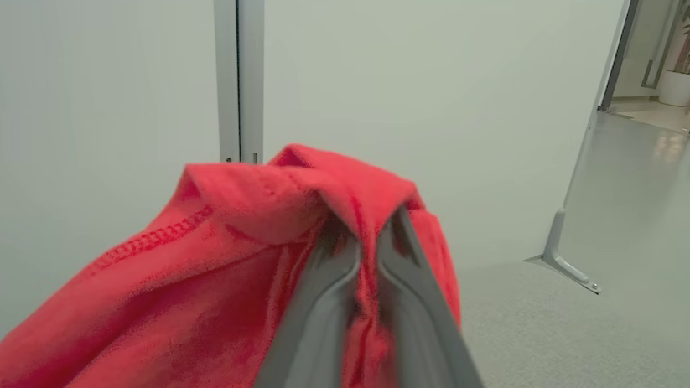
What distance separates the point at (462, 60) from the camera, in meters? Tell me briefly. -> Estimated at 0.841 m.
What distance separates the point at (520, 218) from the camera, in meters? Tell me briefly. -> Estimated at 1.148 m.
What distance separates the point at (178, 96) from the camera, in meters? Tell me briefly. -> Estimated at 0.606 m.
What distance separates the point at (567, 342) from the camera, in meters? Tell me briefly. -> Estimated at 0.525 m.
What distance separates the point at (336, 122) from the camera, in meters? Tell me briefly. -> Estimated at 0.763 m.
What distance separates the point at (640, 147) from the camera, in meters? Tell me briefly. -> Estimated at 2.880 m.
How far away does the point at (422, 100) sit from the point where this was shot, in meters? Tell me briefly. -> The camera is 0.834 m from the point at (422, 100).
